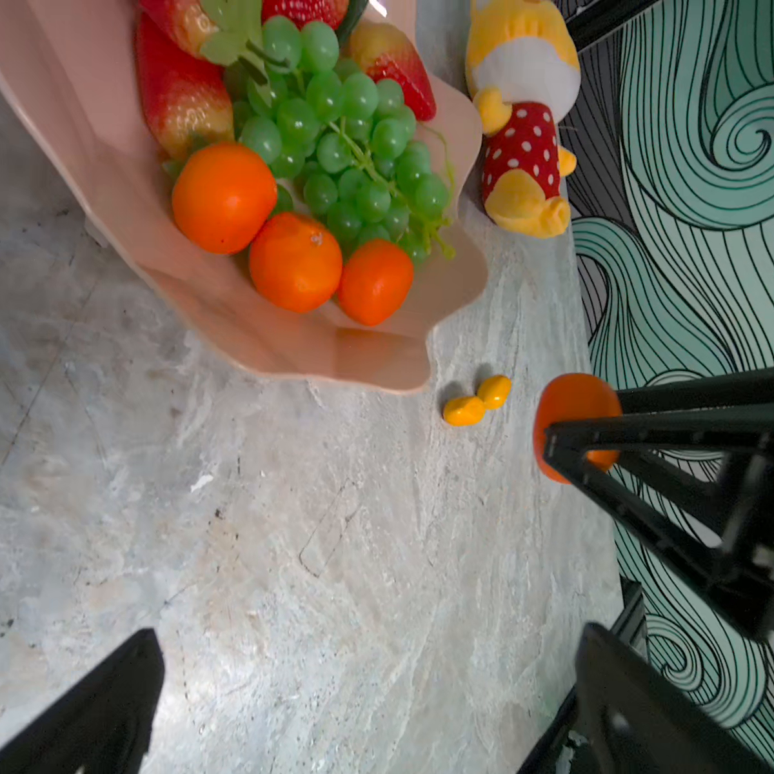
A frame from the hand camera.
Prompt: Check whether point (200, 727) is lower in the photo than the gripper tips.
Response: yes

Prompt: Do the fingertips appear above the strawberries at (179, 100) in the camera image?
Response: no

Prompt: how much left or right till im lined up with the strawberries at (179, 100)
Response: left 0.073 m

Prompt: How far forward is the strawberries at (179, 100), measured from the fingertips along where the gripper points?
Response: 0.142 m

